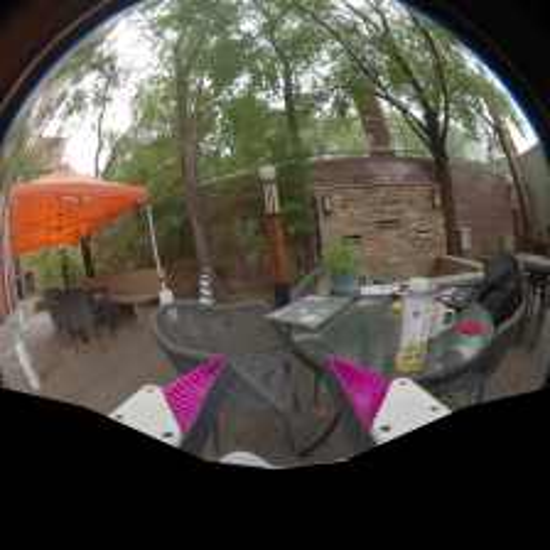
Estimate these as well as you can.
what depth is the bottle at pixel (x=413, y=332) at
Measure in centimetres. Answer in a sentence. The camera is separated from the bottle at pixel (x=413, y=332) by 33.1 cm.
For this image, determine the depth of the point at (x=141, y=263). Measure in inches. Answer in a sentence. The distance from the camera to the point at (x=141, y=263) is 131.4 in.
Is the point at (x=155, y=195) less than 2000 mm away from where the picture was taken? No.
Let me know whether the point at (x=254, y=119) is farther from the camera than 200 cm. Yes.
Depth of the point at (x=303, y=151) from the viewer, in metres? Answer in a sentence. The distance between the lens and the point at (x=303, y=151) is 2.911 m.
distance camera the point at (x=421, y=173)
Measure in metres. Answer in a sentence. The point at (x=421, y=173) is at a depth of 2.935 m.
